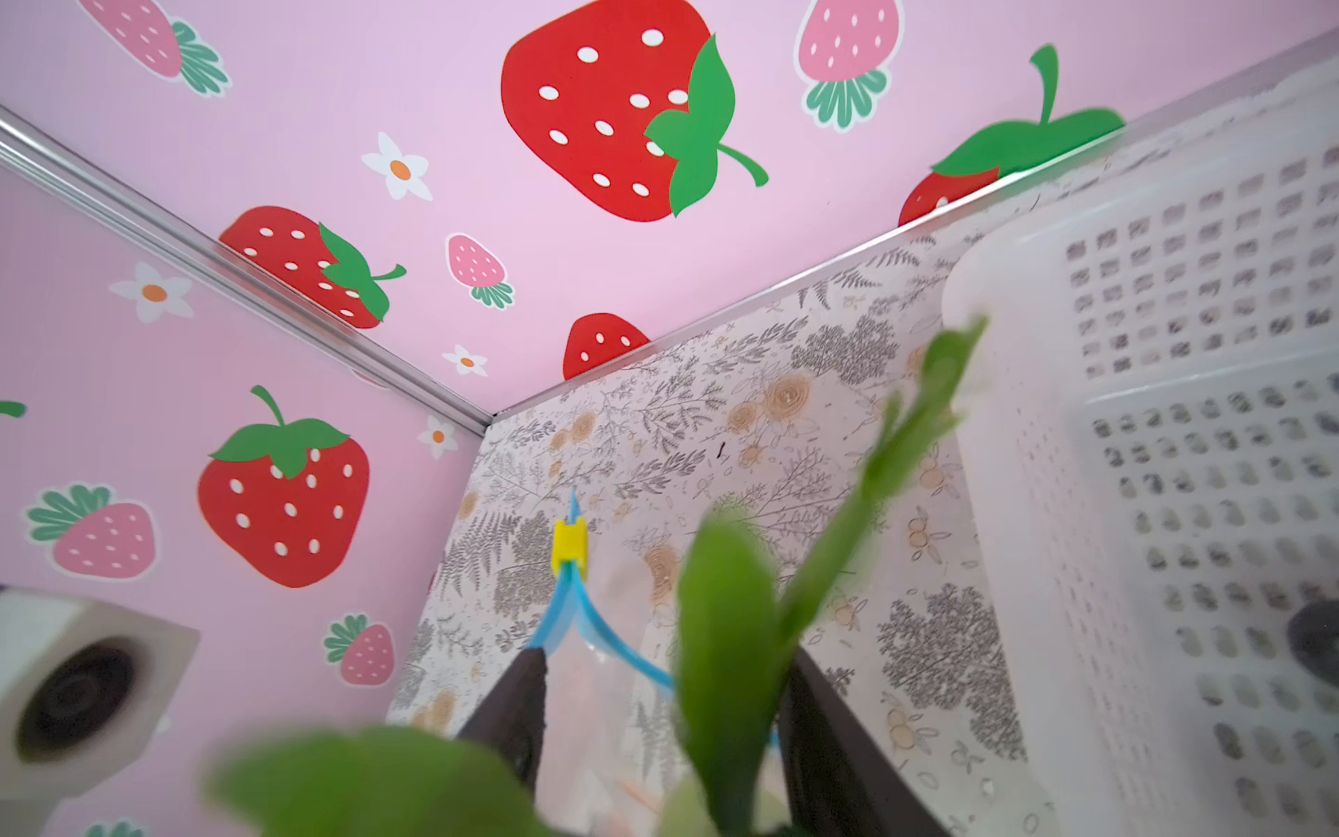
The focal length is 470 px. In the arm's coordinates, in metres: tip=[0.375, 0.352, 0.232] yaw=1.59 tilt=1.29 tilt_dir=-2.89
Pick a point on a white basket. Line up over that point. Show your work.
White basket: pixel (1151, 431)
Spot straight below the gripper: (941, 779)
Error right in the image ≈ 0.146 m
Error up in the image ≈ 0.119 m
Image right, in the arm's axes = (cos(yaw), sin(yaw)) = (cos(1.59), sin(1.59)) = (-0.019, 1.000)
Image up, in the arm's axes = (-sin(yaw), cos(yaw)) = (-1.000, -0.019)
Move = error right * image right + error up * image up = 0.146 * (-0.019, 1.000) + 0.119 * (-1.000, -0.019) = (-0.122, 0.144) m
Goal = tip + move = (0.375, 0.352) + (-0.122, 0.144) = (0.253, 0.496) m
Distance to move = sqrt((-0.122)^2 + 0.144^2) = 0.189 m
Lined up to begin with (within 0.02 m)? 0.189 >= 0.02, so no
